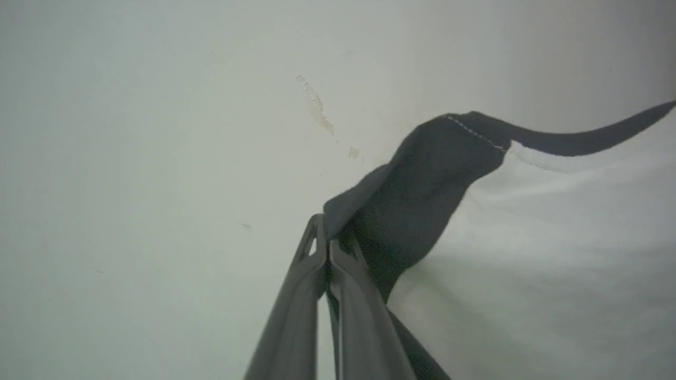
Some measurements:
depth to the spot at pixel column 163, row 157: 11 inches.
